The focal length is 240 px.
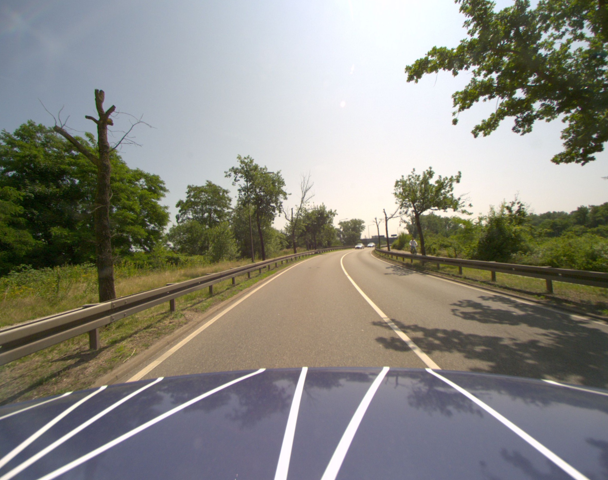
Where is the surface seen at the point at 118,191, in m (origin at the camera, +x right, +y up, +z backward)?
(-13.32, 3.43, -17.43)

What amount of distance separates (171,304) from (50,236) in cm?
1835

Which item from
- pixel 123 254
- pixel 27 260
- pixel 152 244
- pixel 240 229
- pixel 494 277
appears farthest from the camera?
pixel 240 229

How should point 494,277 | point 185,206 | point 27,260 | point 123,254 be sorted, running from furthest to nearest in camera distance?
point 185,206
point 123,254
point 27,260
point 494,277

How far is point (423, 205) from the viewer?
15201mm

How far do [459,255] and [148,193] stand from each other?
25152 mm

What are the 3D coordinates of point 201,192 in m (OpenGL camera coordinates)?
(-17.23, 7.92, -40.77)

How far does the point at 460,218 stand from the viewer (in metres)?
20.2

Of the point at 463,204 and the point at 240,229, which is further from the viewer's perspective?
the point at 240,229

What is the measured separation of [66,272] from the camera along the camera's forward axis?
13.8m

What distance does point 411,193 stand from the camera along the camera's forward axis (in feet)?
49.5

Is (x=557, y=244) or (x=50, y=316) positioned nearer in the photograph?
(x=50, y=316)

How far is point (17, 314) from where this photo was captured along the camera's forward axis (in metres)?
6.05

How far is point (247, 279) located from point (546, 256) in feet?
43.1

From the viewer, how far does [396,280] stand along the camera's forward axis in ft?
34.5

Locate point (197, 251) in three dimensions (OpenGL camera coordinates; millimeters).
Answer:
(-12988, -1428, -29276)

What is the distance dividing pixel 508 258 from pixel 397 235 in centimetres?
3171

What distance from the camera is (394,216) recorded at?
2624cm

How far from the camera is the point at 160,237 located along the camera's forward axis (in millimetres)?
20888

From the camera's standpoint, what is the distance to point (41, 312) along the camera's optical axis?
6.38m

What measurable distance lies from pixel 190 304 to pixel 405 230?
3460cm

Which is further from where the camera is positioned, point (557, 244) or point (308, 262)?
point (308, 262)

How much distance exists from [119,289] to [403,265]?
15.4 meters
